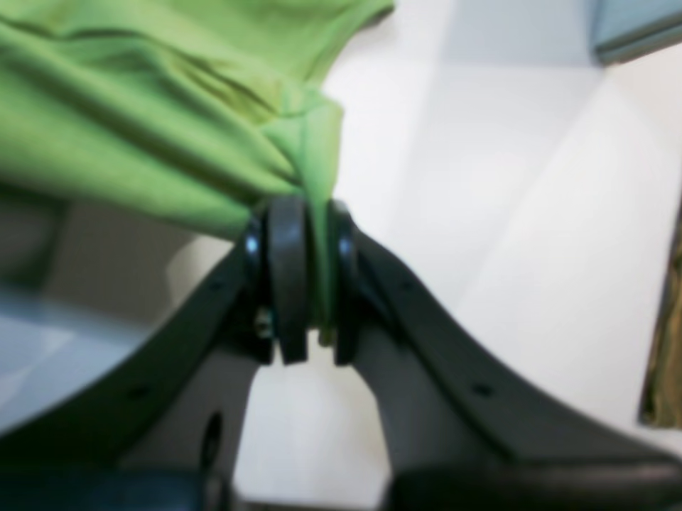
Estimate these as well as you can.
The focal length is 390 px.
Is it point (663, 293) or point (399, 138) that's farther from the camera?
point (663, 293)
Of the two, point (428, 54) and point (602, 346), which is closest to the camera?
point (428, 54)
How far back from the lens is point (491, 124)? Measure in inches.
10.9 in
How much is the distance from point (657, 432) to point (399, 138)? Measure in inches.
15.3 in
Find the real distance, not the image one, between point (503, 255) and point (428, 54). Measure in inches.
5.8 in
Seen from the camera, which is farther off, point (503, 255) or point (657, 432)?
point (657, 432)
